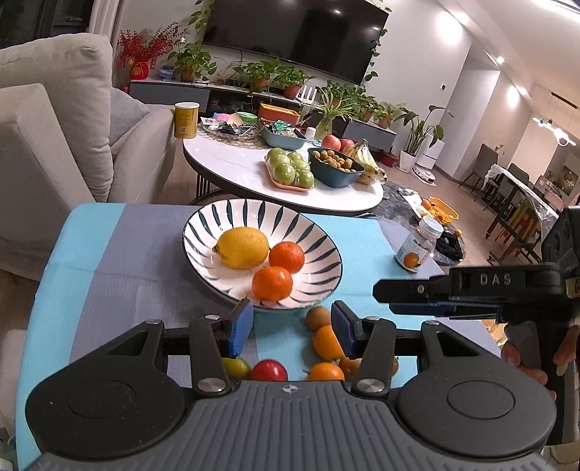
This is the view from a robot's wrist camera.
1. Hey, could you tell me where the kiwi sits relative to the gripper camera? Give me x, y, z in inches, with the axes defined as x right, y down, z forward.
(1.1, 2.8, 10.0)
2. Could you estimate the x, y, z coordinates of the lemon relative to the camera? I'd like them in inches, and the axes are x right, y down, z forward.
(-1.8, 0.2, 10.5)
3. Express the location of the orange label relative to the camera as a 3D vector in inches, with the axes being x right, y down, z forward.
(7.6, 0.5, 15.0)
